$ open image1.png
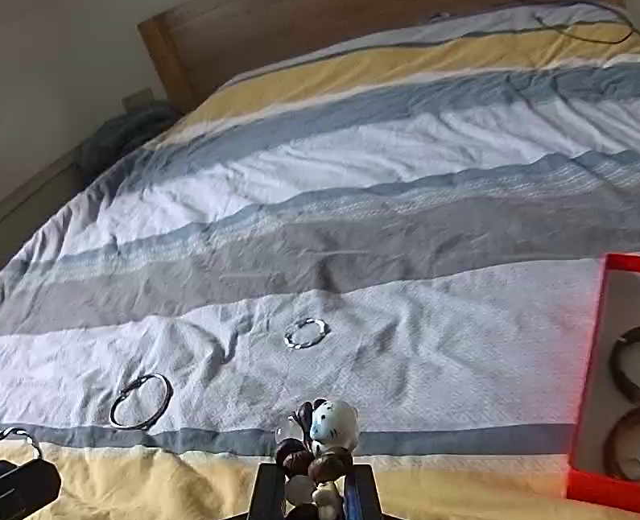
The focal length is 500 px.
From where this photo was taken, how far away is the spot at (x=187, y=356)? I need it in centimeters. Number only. 48.9
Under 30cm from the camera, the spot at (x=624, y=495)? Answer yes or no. Yes
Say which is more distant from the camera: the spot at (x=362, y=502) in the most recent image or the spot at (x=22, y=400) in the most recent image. spot at (x=22, y=400) in the most recent image
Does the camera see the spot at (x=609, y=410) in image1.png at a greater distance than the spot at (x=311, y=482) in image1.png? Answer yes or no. Yes
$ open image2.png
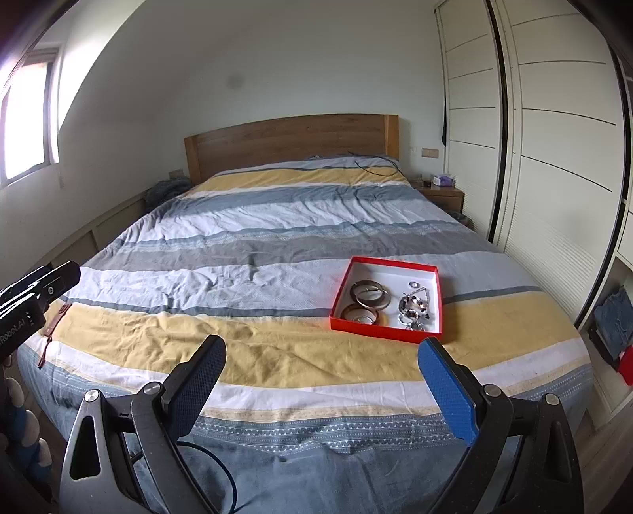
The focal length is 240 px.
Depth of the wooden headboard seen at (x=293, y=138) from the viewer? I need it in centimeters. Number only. 179.2
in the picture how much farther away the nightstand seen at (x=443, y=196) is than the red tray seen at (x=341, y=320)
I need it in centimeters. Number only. 129.7
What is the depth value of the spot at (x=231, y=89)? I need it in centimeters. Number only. 157.3
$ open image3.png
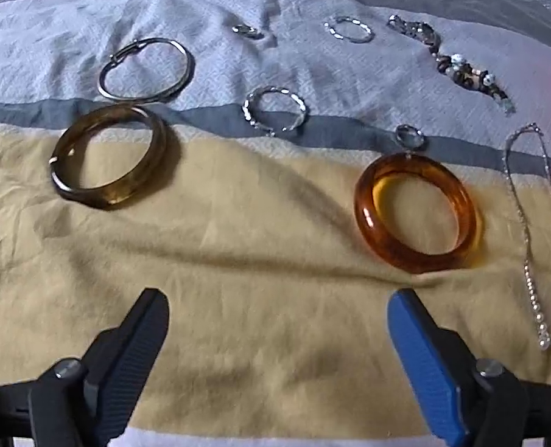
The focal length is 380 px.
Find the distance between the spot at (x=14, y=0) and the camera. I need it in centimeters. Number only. 30.5
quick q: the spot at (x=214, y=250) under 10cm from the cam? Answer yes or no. No
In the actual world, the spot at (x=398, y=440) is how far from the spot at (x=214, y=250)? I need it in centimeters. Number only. 12.5
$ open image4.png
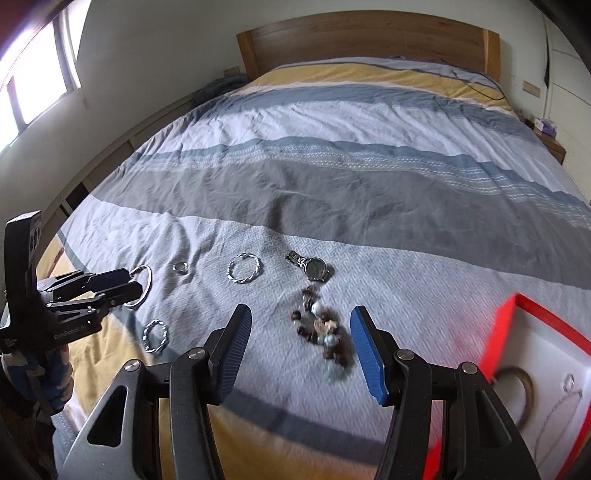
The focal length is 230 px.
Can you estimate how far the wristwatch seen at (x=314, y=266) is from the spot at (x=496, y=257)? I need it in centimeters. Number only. 21.5
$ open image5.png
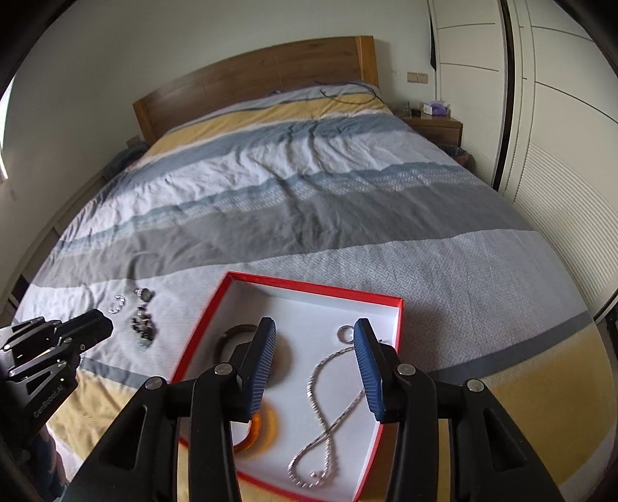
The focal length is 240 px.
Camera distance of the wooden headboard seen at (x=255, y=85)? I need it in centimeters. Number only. 126.0
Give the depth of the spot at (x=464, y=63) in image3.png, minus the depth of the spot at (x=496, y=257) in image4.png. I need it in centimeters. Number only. 9.0
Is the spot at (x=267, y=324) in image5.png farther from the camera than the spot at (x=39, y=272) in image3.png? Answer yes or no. No
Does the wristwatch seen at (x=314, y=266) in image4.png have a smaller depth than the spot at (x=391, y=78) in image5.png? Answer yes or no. Yes
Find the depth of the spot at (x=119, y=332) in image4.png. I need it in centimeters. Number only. 21.9
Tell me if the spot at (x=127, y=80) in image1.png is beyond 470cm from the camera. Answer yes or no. No
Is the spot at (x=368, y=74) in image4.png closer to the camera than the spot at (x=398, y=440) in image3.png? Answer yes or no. No
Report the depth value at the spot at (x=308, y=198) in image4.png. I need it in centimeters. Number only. 30.6
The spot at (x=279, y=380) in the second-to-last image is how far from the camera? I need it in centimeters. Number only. 17.2
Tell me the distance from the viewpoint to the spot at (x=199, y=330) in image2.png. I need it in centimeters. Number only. 43.7
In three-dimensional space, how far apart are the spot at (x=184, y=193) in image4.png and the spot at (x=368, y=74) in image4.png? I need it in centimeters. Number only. 105.3
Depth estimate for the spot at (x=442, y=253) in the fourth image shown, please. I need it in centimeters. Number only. 21.0
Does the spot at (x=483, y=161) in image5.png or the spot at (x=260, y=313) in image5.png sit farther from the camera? spot at (x=483, y=161) in image5.png
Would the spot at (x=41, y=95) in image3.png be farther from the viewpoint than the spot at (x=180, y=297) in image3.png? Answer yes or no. Yes
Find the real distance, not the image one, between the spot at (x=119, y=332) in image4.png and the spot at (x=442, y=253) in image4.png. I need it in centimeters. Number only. 40.9
